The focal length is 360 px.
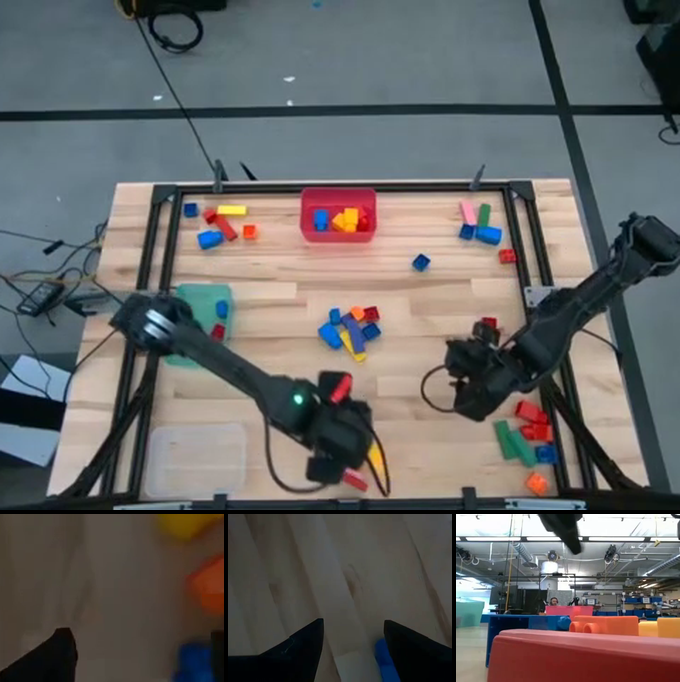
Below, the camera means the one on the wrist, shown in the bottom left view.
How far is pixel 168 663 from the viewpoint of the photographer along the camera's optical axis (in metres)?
0.211

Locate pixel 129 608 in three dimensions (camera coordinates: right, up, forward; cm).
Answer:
(1.0, -0.6, 21.1)

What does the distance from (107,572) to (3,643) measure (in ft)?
0.247

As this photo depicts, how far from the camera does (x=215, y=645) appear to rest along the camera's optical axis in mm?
103

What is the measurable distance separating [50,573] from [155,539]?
0.065 m

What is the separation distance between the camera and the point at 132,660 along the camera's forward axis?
0.212 m

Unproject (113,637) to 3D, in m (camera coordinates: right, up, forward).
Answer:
(0.001, -0.023, 0.212)

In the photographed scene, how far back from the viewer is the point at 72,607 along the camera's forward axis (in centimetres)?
21.2

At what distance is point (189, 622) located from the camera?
0.209 meters

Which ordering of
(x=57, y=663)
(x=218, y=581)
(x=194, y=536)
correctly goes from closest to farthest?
(x=57, y=663), (x=218, y=581), (x=194, y=536)

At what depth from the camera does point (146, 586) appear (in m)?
0.210

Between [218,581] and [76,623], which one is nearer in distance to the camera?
[218,581]

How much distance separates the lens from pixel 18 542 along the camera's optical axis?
21.2 centimetres

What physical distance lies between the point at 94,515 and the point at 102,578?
0.037m

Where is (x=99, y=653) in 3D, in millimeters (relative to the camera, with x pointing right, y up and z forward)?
(-7, -33, 212)

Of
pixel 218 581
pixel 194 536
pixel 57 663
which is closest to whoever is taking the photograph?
pixel 57 663

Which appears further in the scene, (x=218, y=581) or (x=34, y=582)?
(x=34, y=582)

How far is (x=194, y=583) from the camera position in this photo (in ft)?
0.587

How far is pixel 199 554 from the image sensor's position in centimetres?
20.7

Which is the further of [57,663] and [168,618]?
[168,618]

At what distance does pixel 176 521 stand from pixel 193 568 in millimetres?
34

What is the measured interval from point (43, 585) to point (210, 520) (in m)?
0.102

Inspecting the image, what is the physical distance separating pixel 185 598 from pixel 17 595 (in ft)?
0.327
